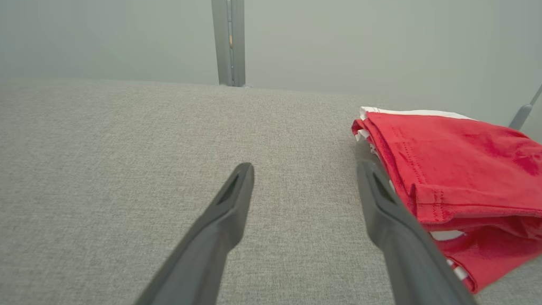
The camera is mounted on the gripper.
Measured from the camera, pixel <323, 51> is 69.0 cm away.
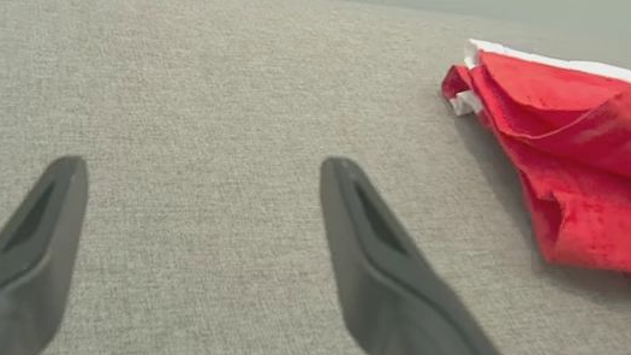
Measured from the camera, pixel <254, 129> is 27.1 cm away.
